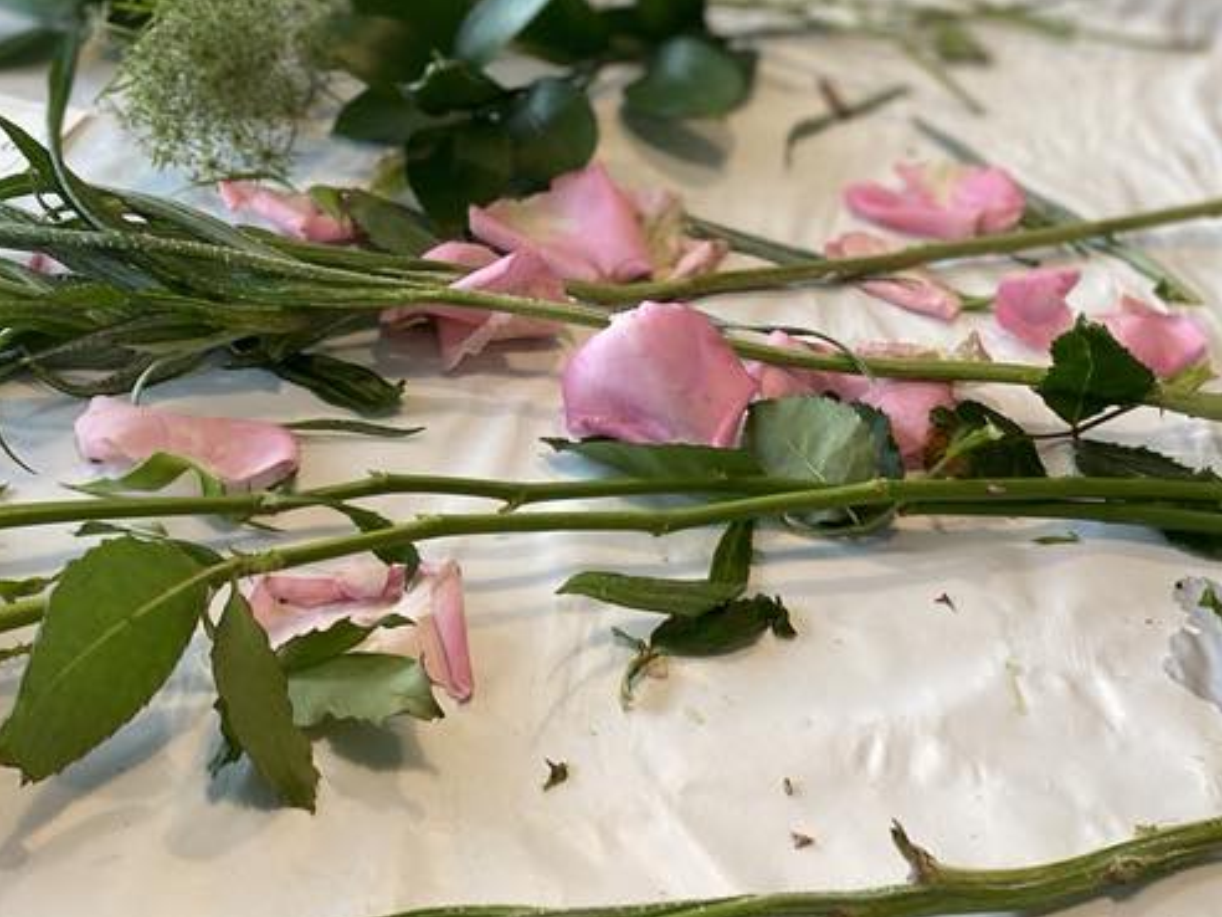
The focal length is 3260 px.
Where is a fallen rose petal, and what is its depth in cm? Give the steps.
Location: (185, 441)
Endpoints: (73, 423), (301, 458)
Span in the image = √((301 - 73)² + (458 - 423)²) = 231 px
Physical span ≈ 5.7 cm
Distance = focal length × physical span / span in the image = 3260 × 5.7 / 231 = 80.4 cm
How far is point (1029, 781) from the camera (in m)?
0.764
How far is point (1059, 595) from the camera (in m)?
0.811
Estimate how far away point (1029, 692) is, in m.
0.784
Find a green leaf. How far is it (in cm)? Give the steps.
Location: (100, 652)
Endpoints: (16, 769), (177, 542)
Span in the image = √((177 - 16)² + (769 - 542)²) = 278 px
Physical span ≈ 6.2 cm
Distance = focal length × physical span / span in the image = 3260 × 6.2 / 278 = 72.7 cm
